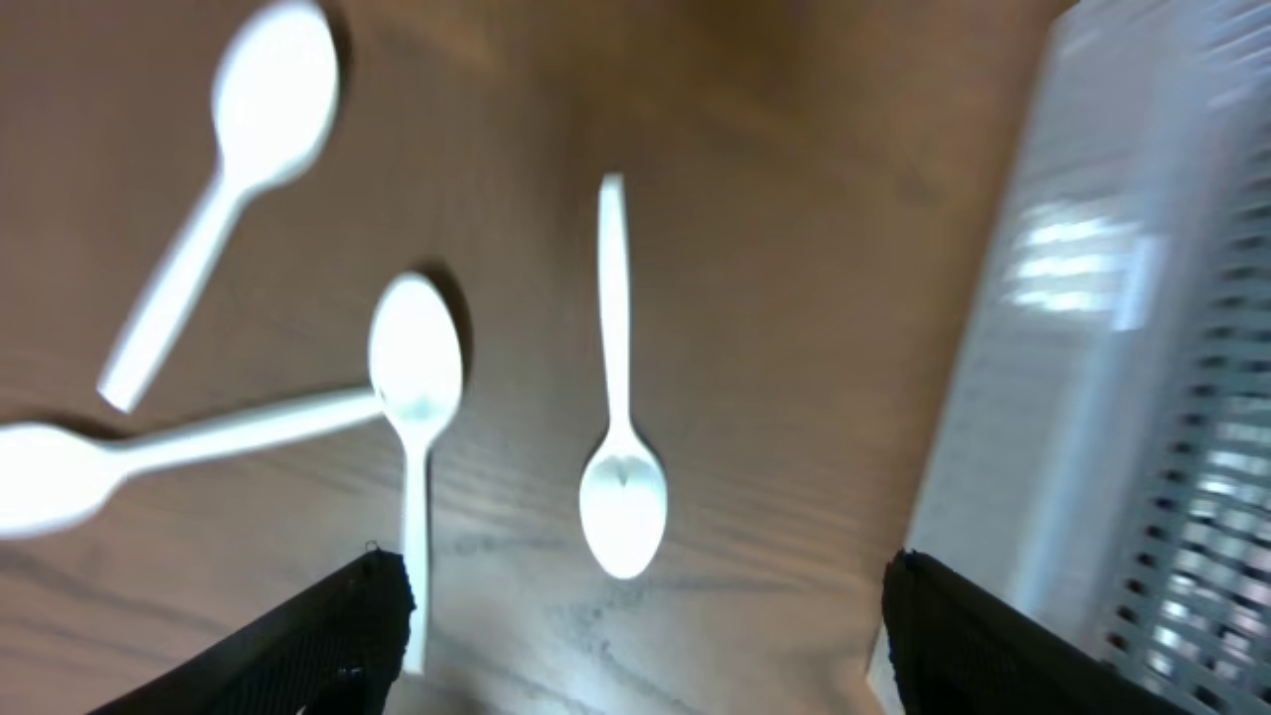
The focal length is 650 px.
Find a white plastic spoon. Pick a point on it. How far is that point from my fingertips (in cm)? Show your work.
Where the fingertips would meet: pixel (633, 587), depth ≈ 9.5 cm
White plastic spoon: pixel (418, 358), depth ≈ 25.6 cm
Forward = object depth − fingertip depth = 25.6 − 9.5 = 16.1 cm
Right of the fingertips ≈ -8.7 cm
Down from the fingertips ≈ -3.4 cm
Total distance = √(forward² + right² + down²) = √(16.1² + (-8.7)² + (-3.4)²) = 18.6 cm
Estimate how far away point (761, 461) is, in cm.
28.6
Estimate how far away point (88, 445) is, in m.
0.25
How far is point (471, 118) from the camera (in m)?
0.26
